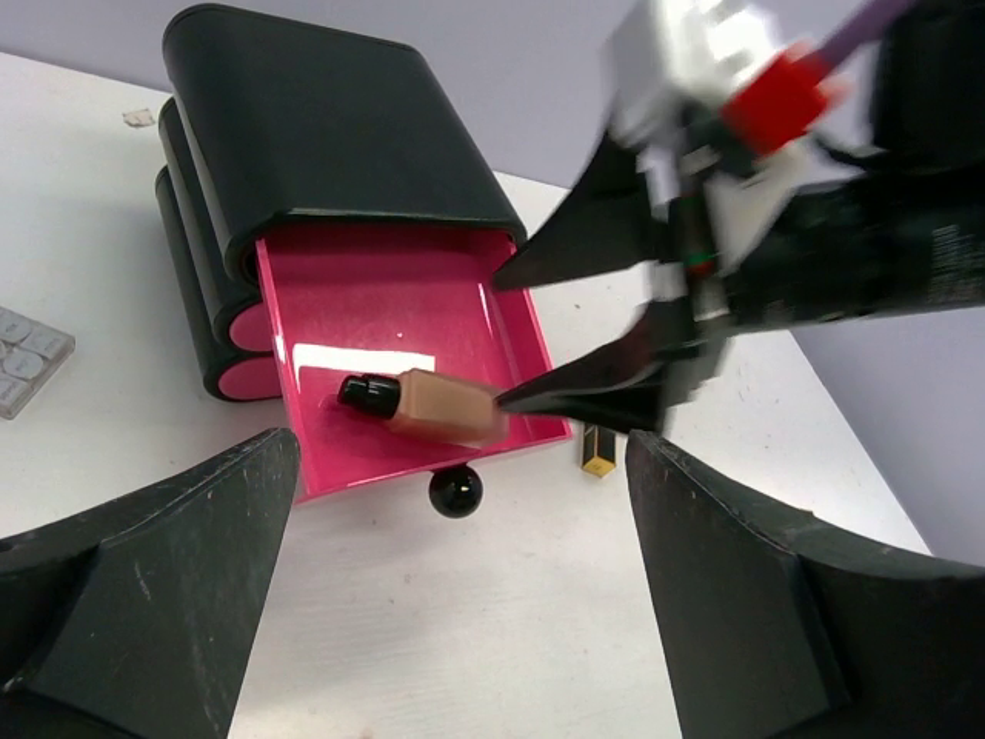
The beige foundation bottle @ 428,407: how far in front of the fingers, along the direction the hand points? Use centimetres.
11.2 cm.

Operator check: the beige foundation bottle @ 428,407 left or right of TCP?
Left.

